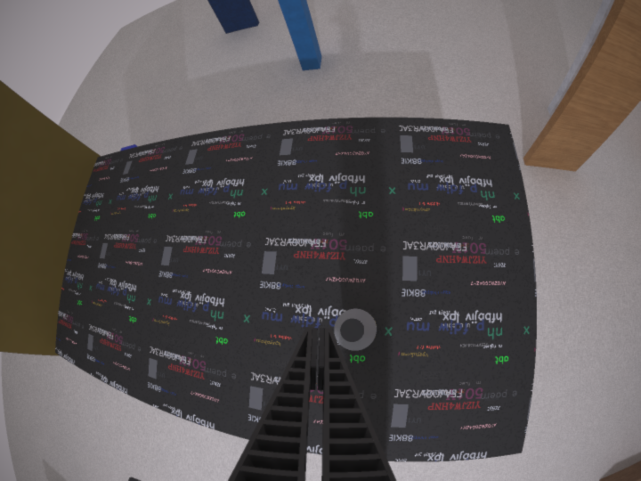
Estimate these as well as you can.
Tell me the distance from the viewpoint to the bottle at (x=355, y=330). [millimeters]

347 mm.

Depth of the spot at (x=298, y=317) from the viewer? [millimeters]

524 mm.

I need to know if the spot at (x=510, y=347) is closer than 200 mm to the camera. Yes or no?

No.

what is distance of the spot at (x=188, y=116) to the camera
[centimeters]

204.1 cm.

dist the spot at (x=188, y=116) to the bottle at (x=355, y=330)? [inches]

91.2 in.

